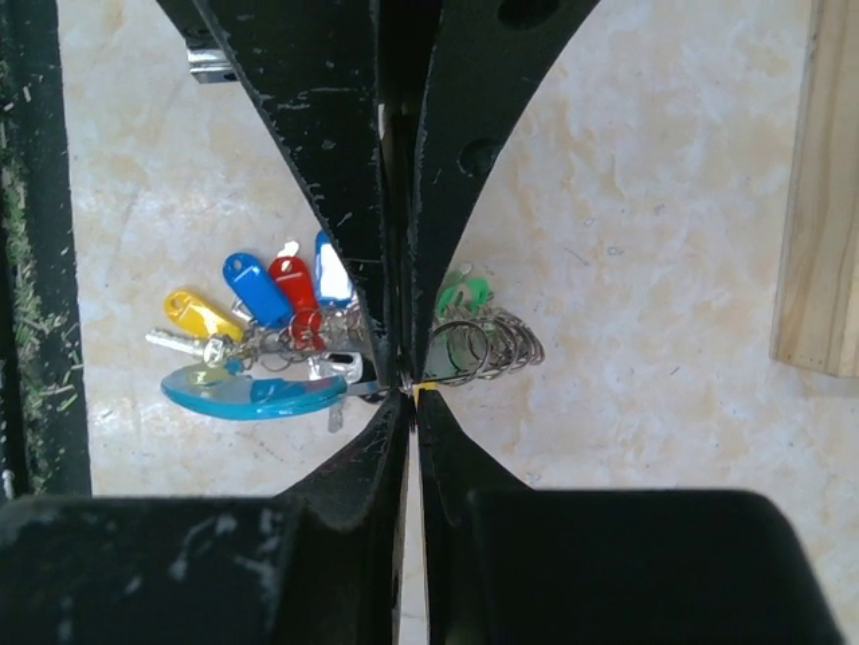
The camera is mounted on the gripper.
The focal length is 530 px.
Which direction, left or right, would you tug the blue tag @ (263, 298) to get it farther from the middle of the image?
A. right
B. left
B.
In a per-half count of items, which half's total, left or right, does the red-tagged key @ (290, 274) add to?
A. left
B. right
A.
